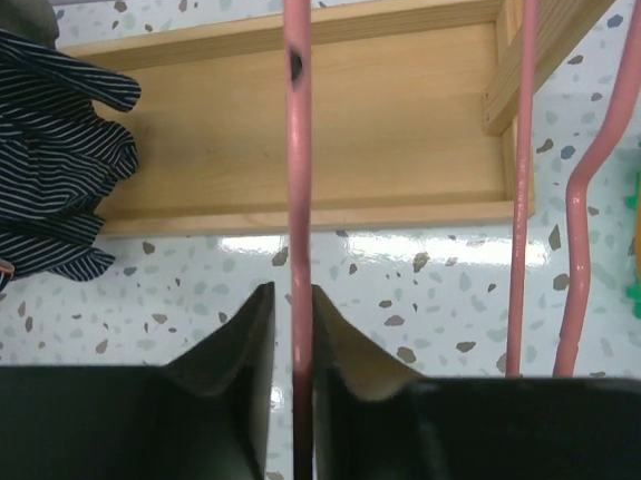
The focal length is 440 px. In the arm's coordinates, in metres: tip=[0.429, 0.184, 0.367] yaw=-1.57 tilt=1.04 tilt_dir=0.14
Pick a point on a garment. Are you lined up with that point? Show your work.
Garment: at (25, 162)
Spot straight below the gripper: (365, 302)
Offset right in the picture ≈ -0.264 m
Offset up in the picture ≈ 0.115 m
Picture right, in the arm's axes = (cos(yaw), sin(yaw)) = (cos(-1.57), sin(-1.57)) = (0.001, -1.000)
Picture up, in the arm's axes = (-sin(yaw), cos(yaw)) = (1.000, 0.001)
Move = offset right × picture right + offset up × picture up = -0.264 × (0.001, -1.000) + 0.115 × (1.000, 0.001) = (0.115, 0.264) m
Target = tip + move = (0.429, 0.184) + (0.115, 0.264) = (0.544, 0.448) m
Distance to move = √(0.115² + 0.264²) = 0.288 m
Lined up (within 0.02 m)? 0.288 ≥ 0.02, so no
